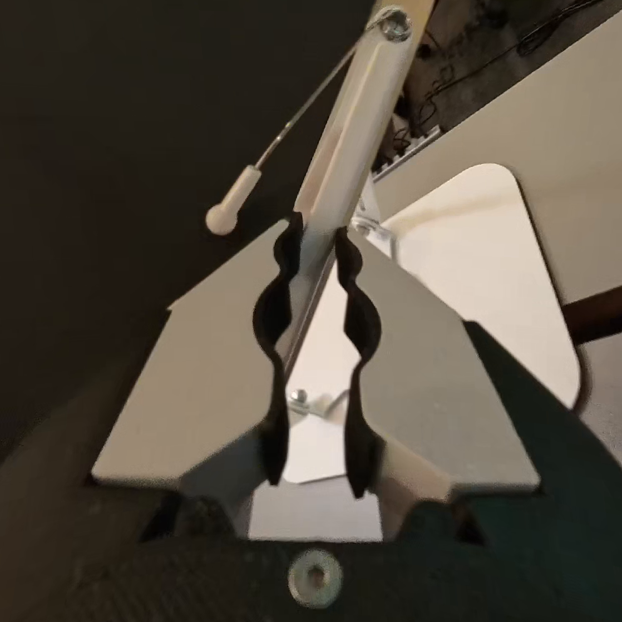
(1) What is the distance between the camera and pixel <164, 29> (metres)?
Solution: Approximately 0.117 metres.
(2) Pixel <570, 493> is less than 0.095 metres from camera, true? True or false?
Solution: True
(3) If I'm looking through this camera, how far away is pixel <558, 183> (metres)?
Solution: Depth: 0.233 metres.
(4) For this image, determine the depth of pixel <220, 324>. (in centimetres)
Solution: I'd estimate 9.3 centimetres.
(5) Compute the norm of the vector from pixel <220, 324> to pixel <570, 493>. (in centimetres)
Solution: Roughly 6.6 centimetres in a straight line.
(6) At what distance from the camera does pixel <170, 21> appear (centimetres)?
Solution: The camera is 11.6 centimetres from pixel <170, 21>.
